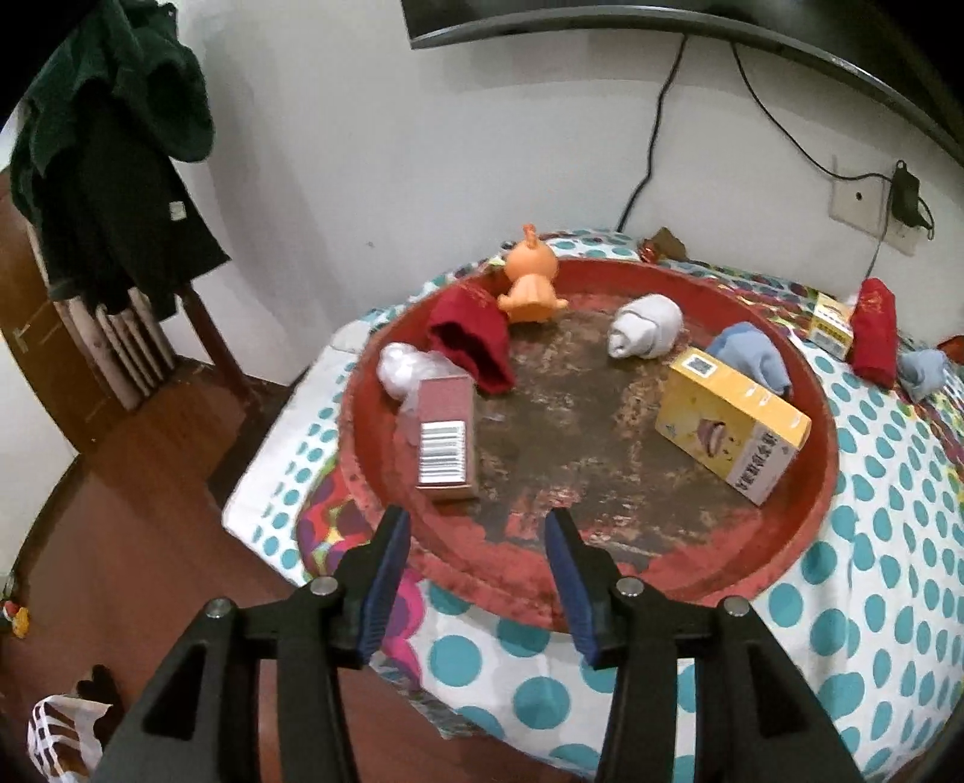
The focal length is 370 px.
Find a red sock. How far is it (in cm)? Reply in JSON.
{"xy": [472, 338], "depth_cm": 23.9}
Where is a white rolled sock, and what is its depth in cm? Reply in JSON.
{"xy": [643, 326], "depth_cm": 24.5}
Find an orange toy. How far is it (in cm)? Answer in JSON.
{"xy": [531, 283], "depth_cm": 28.2}
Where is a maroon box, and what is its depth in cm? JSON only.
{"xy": [444, 438], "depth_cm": 18.8}
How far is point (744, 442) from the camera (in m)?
0.156
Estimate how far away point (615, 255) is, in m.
0.365
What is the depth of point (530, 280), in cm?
28.3
